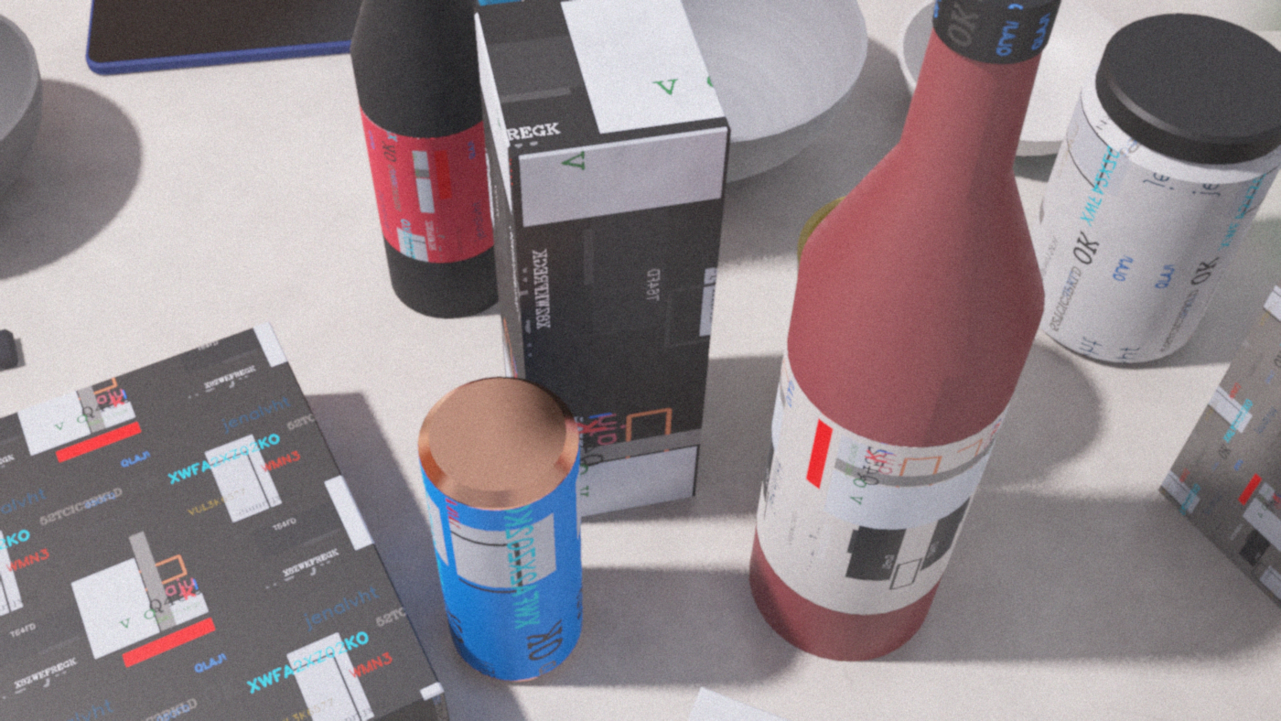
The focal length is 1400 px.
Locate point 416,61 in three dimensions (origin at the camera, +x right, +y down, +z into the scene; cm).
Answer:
(-8.7, -11.6, 54.5)

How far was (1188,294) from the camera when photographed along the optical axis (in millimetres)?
611

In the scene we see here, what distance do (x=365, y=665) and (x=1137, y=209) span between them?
356mm

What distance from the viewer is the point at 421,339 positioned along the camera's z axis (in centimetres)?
65.3

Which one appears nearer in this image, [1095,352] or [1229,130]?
[1229,130]

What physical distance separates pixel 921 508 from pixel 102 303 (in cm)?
40.6

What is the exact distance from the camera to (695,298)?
49.7 cm

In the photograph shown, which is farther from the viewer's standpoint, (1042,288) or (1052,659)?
(1052,659)

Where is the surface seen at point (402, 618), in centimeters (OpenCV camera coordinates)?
(-8.6, 9.3, 50.5)

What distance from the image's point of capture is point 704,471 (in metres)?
0.61

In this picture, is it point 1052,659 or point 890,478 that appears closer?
point 890,478

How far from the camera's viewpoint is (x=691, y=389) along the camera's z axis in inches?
21.24

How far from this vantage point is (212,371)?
57.1 centimetres

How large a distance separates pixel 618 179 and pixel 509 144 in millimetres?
37

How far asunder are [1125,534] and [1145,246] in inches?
4.82

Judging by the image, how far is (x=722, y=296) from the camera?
673mm

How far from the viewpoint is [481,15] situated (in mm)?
467

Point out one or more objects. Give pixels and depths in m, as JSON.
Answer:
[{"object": "can", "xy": [506, 523], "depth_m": 0.452}, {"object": "bottle", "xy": [904, 349], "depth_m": 0.407}]
